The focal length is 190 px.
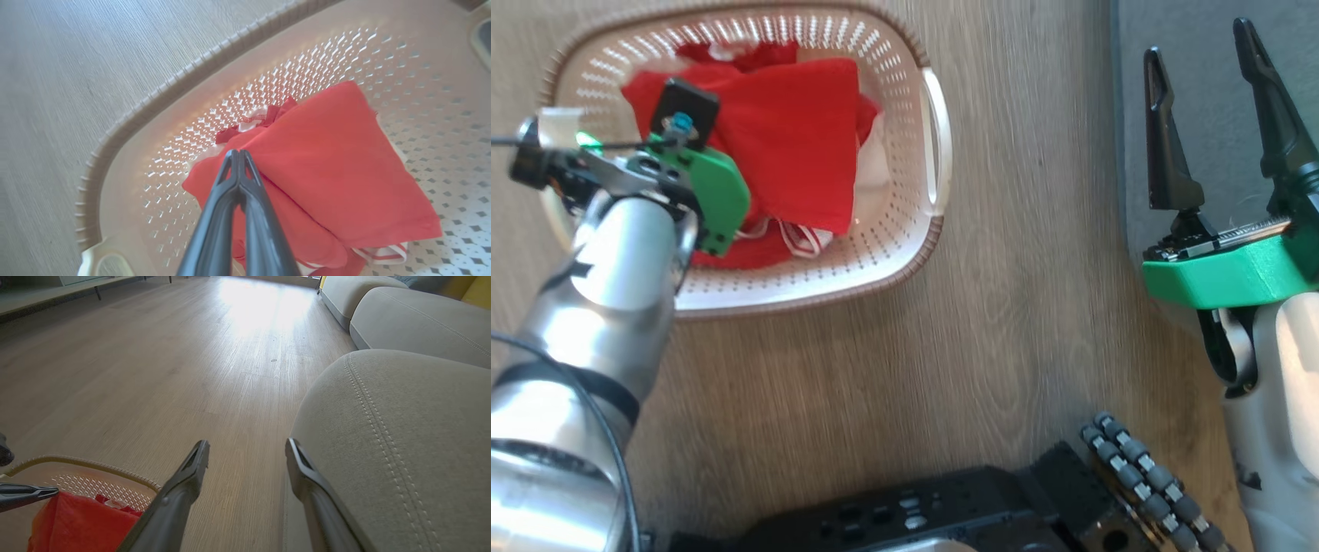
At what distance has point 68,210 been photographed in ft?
0.89

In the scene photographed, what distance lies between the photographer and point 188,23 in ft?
0.94

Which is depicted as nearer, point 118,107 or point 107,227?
point 107,227

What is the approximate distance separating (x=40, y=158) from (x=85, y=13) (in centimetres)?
25.3

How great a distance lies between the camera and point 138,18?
29.5 cm

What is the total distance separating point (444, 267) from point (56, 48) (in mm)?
576

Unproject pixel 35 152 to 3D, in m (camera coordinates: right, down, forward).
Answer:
(-0.333, 0.034, 0.283)

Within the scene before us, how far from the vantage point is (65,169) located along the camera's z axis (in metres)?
0.28

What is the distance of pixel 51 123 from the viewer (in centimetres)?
28.5

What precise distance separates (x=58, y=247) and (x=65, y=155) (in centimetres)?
14.0

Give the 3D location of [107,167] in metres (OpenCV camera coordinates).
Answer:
(-0.094, 0.025, 0.127)

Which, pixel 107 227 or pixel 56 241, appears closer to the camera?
pixel 107 227

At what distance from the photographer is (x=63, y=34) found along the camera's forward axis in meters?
0.31

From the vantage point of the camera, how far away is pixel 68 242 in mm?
266

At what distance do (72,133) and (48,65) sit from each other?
0.445 ft

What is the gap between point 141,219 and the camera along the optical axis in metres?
0.16

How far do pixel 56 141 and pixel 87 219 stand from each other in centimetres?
25.2

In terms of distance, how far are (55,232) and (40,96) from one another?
8.67 inches

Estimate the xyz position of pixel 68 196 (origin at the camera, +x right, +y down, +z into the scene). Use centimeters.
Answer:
(-26.5, 9.9, 27.2)

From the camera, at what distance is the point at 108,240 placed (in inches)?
5.05

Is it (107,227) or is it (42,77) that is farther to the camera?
(42,77)
